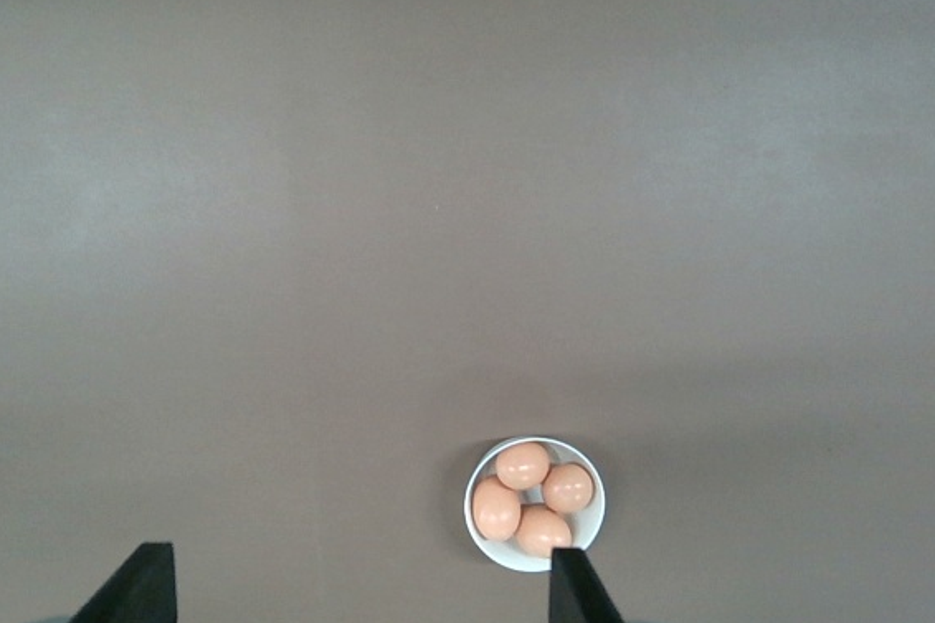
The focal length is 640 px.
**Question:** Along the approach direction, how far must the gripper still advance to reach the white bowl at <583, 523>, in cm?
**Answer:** The forward distance from the fingertips along the gripper's pointing direction to the white bowl at <583, 523> is 36.5 centimeters.

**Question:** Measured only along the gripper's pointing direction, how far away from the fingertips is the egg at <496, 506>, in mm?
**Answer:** The approach depth from the fingertips to the egg at <496, 506> is about 359 millimeters.

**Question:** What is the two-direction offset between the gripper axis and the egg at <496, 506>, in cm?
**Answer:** The alignment correction needed for the egg at <496, 506> in the gripper frame is 8.6 centimeters right and 13.2 centimeters down.

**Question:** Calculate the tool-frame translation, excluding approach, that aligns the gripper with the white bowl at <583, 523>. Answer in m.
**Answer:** To line the gripper up with the white bowl at <583, 523> in its own frame, it should move 0.163 meters right and 0.150 meters down.

